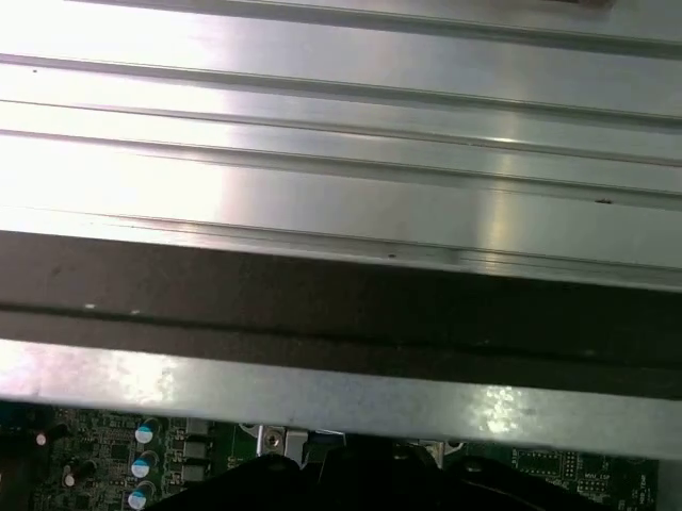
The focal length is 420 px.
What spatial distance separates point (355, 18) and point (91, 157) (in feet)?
0.518

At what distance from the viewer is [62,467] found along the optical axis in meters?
0.192

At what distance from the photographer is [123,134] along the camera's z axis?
0.727 ft

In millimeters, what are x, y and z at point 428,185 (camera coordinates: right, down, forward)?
(48, -39, 225)

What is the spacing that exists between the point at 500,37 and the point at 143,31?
18.6 cm

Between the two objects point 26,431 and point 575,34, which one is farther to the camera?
point 575,34

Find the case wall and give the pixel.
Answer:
(341,320)

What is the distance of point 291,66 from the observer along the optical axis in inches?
8.59

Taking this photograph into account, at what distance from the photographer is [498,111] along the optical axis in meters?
0.220

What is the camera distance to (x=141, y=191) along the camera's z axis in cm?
22.6

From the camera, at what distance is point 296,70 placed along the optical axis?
0.218 meters

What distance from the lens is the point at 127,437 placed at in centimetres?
19.2

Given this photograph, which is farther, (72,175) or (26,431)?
(72,175)

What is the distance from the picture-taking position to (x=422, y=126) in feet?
0.724

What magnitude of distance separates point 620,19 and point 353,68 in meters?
0.141

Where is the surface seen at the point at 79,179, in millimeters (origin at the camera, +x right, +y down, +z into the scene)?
(-138, -43, 222)

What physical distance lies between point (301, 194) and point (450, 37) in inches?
4.44
